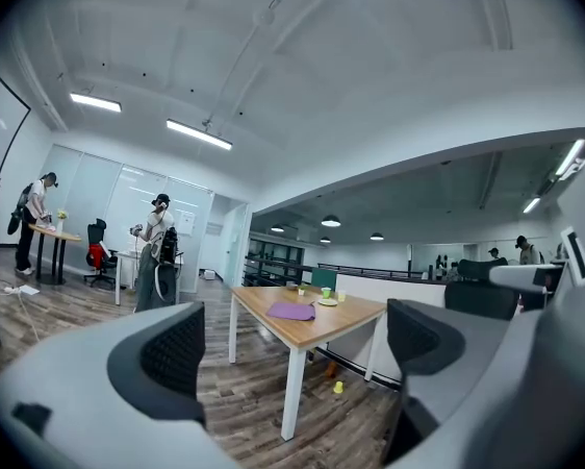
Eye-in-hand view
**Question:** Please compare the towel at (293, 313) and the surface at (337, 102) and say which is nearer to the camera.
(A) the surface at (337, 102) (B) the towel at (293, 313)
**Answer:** B

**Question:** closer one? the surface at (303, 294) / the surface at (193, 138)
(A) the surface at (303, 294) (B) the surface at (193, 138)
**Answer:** A

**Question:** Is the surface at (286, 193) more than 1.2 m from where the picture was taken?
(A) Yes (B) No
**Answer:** A

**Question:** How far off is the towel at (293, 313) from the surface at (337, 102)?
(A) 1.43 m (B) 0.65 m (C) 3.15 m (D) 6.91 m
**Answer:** C

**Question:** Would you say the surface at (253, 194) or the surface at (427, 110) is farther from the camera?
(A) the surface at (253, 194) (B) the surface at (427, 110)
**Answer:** A

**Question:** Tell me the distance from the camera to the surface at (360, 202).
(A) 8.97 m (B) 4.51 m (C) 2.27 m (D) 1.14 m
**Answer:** B

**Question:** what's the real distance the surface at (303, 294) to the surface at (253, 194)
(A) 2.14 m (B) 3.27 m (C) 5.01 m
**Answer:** B

